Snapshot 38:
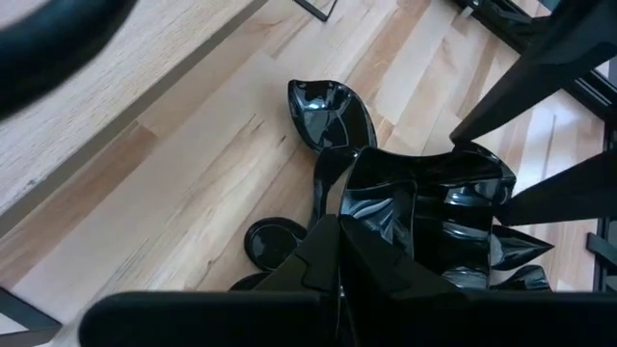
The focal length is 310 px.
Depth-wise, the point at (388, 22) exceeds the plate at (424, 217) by 290 mm.
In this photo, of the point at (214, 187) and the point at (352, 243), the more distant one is the point at (214, 187).
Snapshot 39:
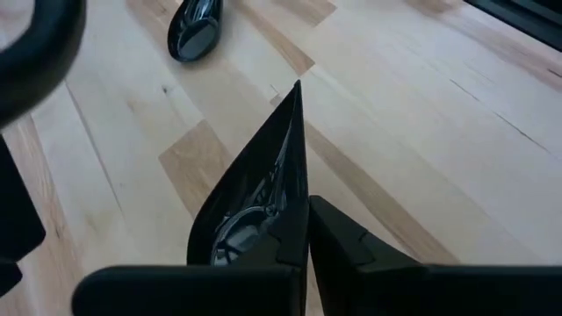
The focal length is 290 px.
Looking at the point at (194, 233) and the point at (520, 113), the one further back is the point at (520, 113).
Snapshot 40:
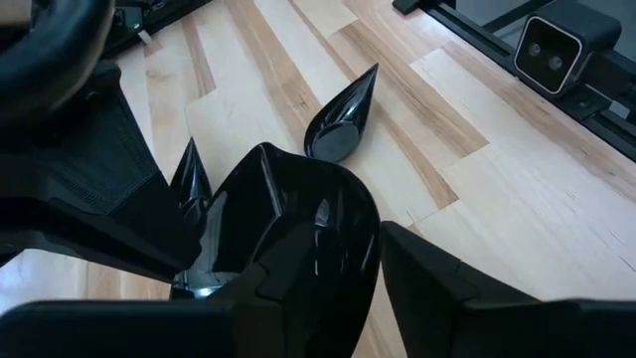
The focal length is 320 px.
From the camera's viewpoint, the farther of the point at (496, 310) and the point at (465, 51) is the point at (465, 51).
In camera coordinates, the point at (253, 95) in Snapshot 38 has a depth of 318 mm.
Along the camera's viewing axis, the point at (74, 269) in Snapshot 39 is 202 mm out.
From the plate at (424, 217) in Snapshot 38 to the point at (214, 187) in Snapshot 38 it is 188 mm.
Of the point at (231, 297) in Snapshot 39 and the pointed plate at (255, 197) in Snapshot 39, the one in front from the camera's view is the point at (231, 297) in Snapshot 39.
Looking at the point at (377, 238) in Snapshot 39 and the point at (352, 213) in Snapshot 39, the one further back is the point at (352, 213) in Snapshot 39.
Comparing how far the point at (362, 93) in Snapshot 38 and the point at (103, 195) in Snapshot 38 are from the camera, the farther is the point at (362, 93) in Snapshot 38.
